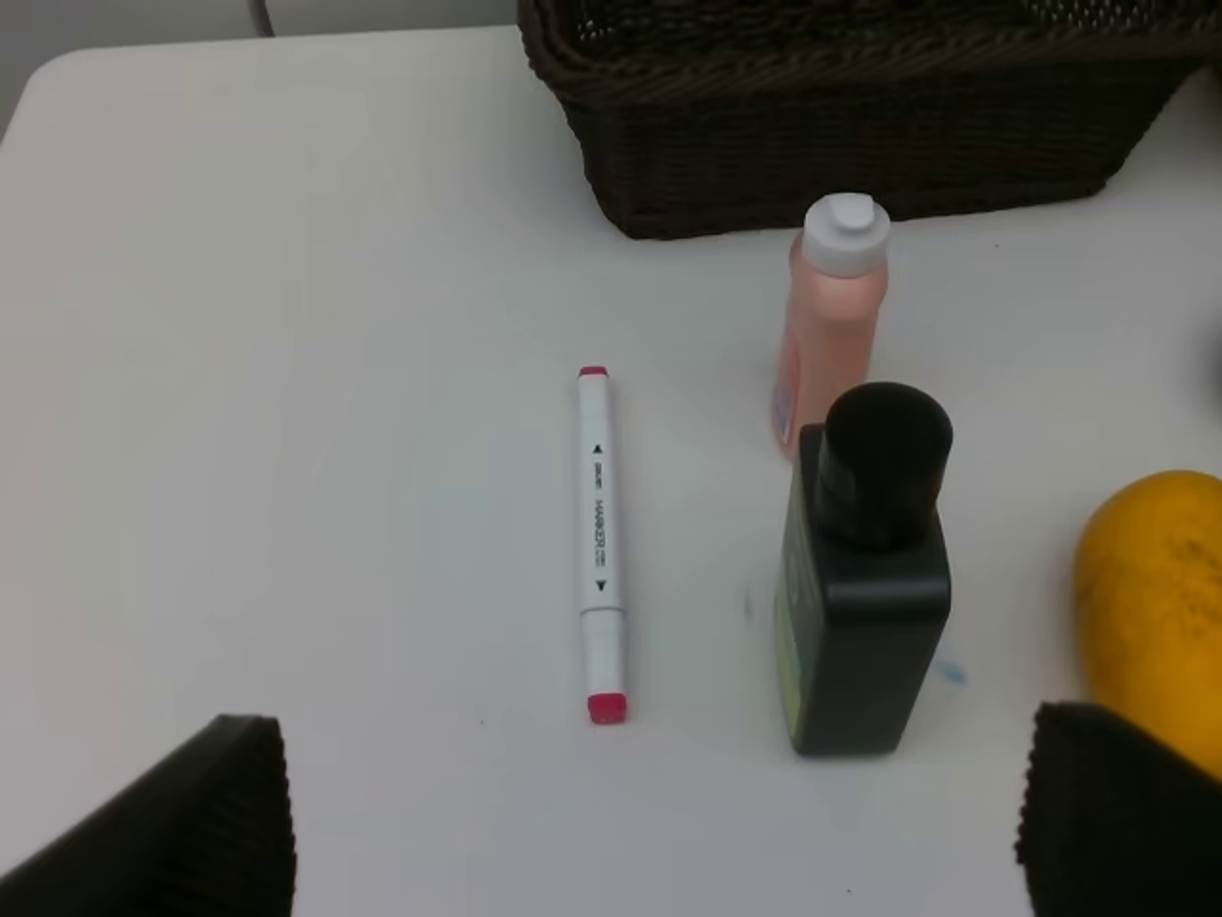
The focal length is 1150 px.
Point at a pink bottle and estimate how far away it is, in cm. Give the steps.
Position in the image: (833, 323)
Edge pixels: (786, 320), (875, 330)
Apparent size = sqrt((875 - 786)^2 + (330 - 320)^2) = 90 px
Actual size: about 3.1 cm
Distance from the camera = focal length * actual size / apparent size = 1150 * 3.1 / 90 = 39.6 cm
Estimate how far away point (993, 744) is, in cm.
38.3
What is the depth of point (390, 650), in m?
0.41
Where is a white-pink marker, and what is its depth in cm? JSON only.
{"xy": [600, 547], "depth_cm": 41.5}
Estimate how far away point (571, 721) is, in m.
0.39
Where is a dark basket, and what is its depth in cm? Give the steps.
Position in the image: (841, 115)
Edge pixels: (568, 120), (1154, 120)
Apparent size = 1154 - 568 = 586 px
Actual size: about 24.9 cm
Distance from the camera = focal length * actual size / apparent size = 1150 * 24.9 / 586 = 48.9 cm
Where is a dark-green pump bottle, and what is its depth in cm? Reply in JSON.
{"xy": [867, 572], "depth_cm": 30.1}
